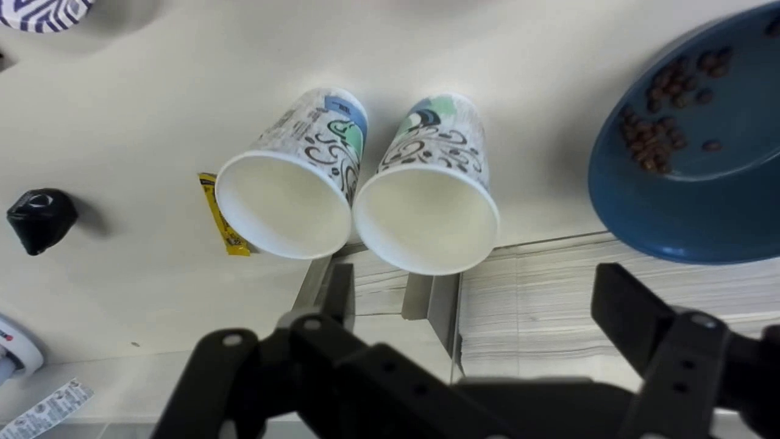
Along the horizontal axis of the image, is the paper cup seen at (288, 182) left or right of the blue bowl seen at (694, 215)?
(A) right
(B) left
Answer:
B
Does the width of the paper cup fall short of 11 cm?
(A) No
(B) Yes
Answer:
B
